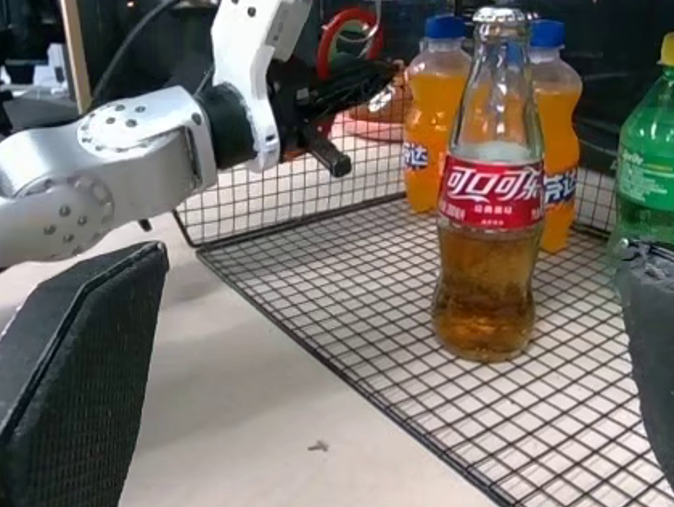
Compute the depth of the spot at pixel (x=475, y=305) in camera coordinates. About 0.336 meters
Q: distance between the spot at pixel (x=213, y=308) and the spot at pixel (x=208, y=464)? About 0.127 meters
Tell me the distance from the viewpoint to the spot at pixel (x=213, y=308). About 0.393 meters
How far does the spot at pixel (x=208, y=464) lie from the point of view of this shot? About 0.282 meters
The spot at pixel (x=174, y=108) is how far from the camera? About 0.329 meters
